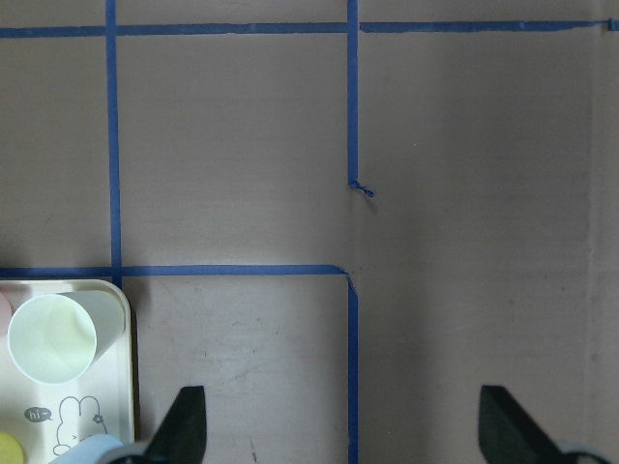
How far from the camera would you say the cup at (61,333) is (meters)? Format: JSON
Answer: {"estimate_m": 0.441}
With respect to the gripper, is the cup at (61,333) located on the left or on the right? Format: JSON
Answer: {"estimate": "left"}
